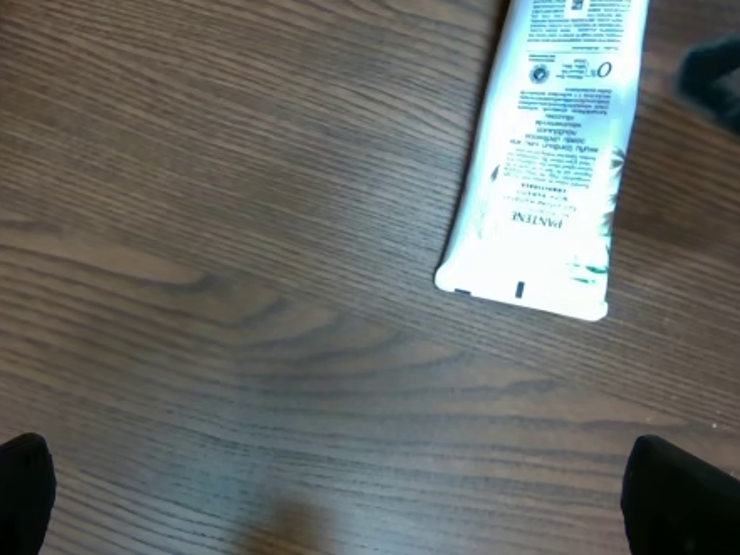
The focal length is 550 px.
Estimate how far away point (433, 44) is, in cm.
26.1
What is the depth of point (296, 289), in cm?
27.1
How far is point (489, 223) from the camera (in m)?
0.24
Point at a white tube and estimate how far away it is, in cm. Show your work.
Position in the image: (526, 259)
Endpoints: (480, 125), (626, 147)
Size in the image = √((626 − 480)² + (147 − 125)²) = 148 px
True size ≈ 6.1 cm
Depth = focal length × true size ÷ size in the image = 550 × 6.1 ÷ 148 = 22.7 cm
